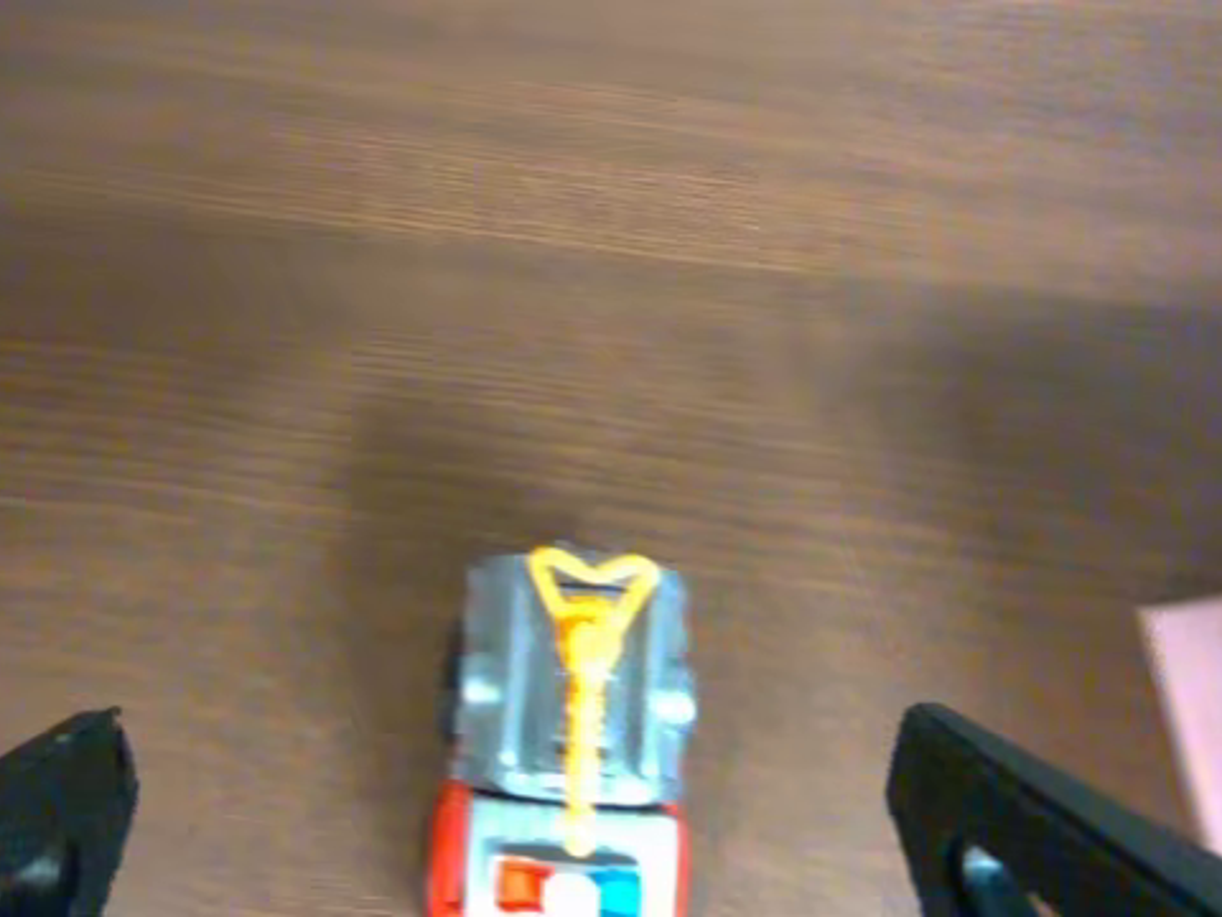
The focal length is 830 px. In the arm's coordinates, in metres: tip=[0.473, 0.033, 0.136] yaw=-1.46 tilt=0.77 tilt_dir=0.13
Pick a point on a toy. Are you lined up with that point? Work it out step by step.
Toy: pixel (568, 686)
Where the gripper would land if lowered straight down: (515, 744)
Offset right in the image ≈ 0.010 m
Offset up in the image ≈ 0.012 m
Image right, in the arm's axes = (cos(yaw), sin(yaw)) = (cos(-1.46), sin(-1.46)) = (0.111, -0.994)
Image up, in the arm's axes = (-sin(yaw), cos(yaw)) = (0.994, 0.111)
Move = offset right × image right + offset up × image up = 0.010 × (0.111, -0.994) + 0.012 × (0.994, 0.111) = (0.013, -0.009) m
Target = tip + move = (0.473, 0.033) + (0.013, -0.009) = (0.486, 0.024) m
Distance to move = √(0.013² + (-0.009)²) = 0.016 m
Lined up (within 0.02 m)? 0.016 < 0.02, so yes
